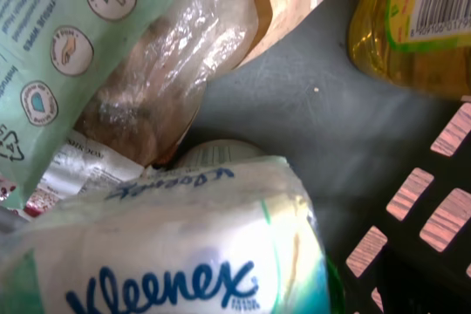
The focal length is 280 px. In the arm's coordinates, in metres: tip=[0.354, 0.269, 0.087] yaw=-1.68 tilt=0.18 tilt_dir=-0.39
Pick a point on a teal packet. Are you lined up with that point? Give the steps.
Teal packet: pixel (40, 48)
Going straight down, the gripper lands at: (227, 185)
Error right in the image ≈ -0.053 m
Error up in the image ≈ 0.066 m
Image right, in the arm's axes = (cos(yaw), sin(yaw)) = (cos(-1.68), sin(-1.68)) = (-0.109, -0.994)
Image up, in the arm's axes = (-sin(yaw), cos(yaw)) = (0.994, -0.109)
Move = error right × image right + error up × image up = -0.053 × (-0.109, -0.994) + 0.066 × (0.994, -0.109) = (0.071, 0.045) m
Goal = tip + move = (0.354, 0.269) + (0.071, 0.045) = (0.425, 0.314) m
Distance to move = √(0.071² + 0.045²) = 0.084 m
Lined up (within 0.02 m)? 0.084 ≥ 0.02, so no
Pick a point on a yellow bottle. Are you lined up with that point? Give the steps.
Yellow bottle: pixel (432, 44)
Going straight down, the gripper lands at: (227, 185)
Error right in the image ≈ 0.063 m
Error up in the image ≈ 0.069 m
Image right, in the arm's axes = (cos(yaw), sin(yaw)) = (cos(-1.68), sin(-1.68)) = (-0.109, -0.994)
Image up, in the arm's axes = (-sin(yaw), cos(yaw)) = (0.994, -0.109)
Move = error right × image right + error up × image up = 0.063 × (-0.109, -0.994) + 0.069 × (0.994, -0.109) = (0.062, -0.070) m
Goal = tip + move = (0.354, 0.269) + (0.062, -0.070) = (0.416, 0.199) m
Distance to move = √(0.062² + (-0.070)²) = 0.094 m
Lined up (within 0.02 m)? 0.094 ≥ 0.02, so no
